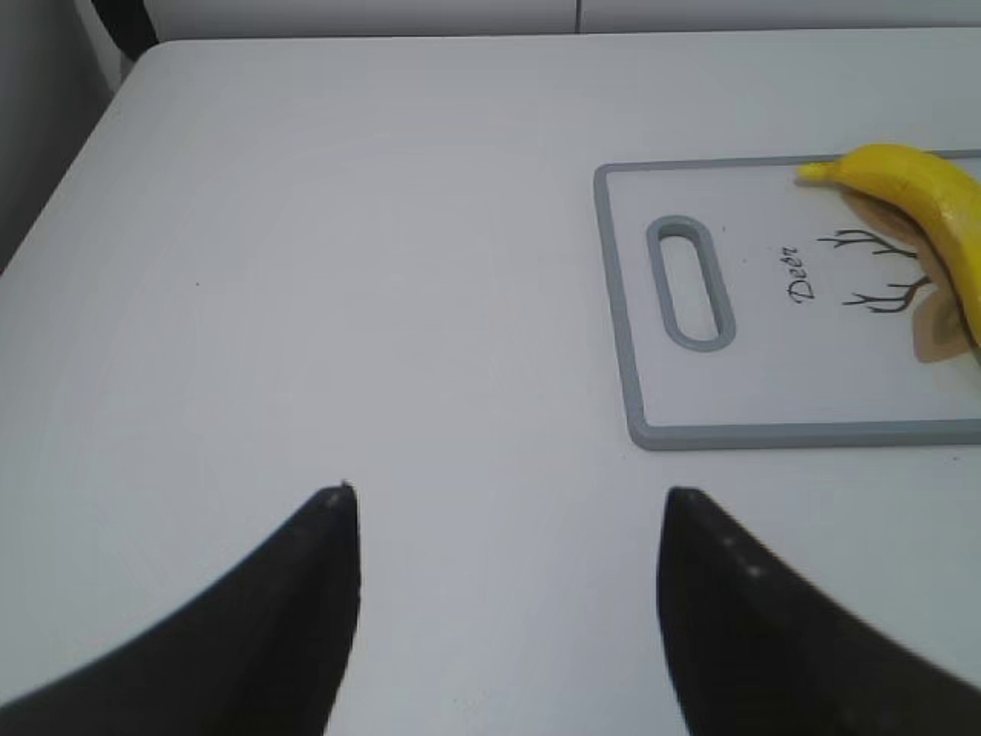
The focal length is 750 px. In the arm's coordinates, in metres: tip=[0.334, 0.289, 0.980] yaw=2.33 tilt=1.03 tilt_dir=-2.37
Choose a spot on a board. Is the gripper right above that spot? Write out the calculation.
Board: at (765, 376)
Where the gripper would land: below the image
Offset right in the image ~ 0.141 m
Offset up in the image ~ 0.192 m
Image right, in the arm's axes = (cos(yaw), sin(yaw)) = (cos(2.33), sin(2.33)) = (-0.688, 0.725)
Image up, in the arm's axes = (-sin(yaw), cos(yaw)) = (-0.725, -0.688)
Move = offset right * image right + offset up * image up = 0.141 * (-0.688, 0.725) + 0.192 * (-0.725, -0.688) = (-0.236, -0.030) m
Target = tip + move = (0.334, 0.289) + (-0.236, -0.030) = (0.098, 0.259) m
Distance to move = sqrt((-0.236)**2 + (-0.030)**2) = 0.238 m
Lined up (within 0.02 m)? 0.238 >= 0.02, so no
